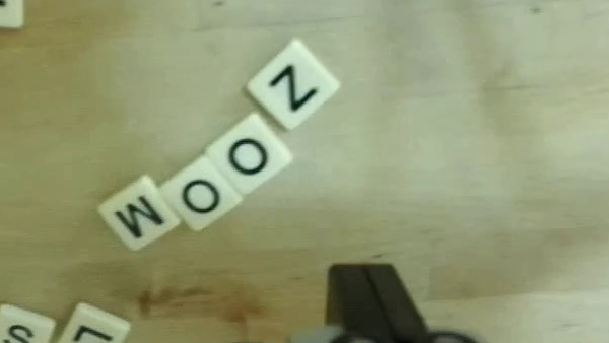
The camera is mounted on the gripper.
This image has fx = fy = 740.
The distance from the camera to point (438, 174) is 9 inches.
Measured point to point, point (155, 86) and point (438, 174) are 3 inches apart.
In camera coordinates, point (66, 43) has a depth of 8 inches.
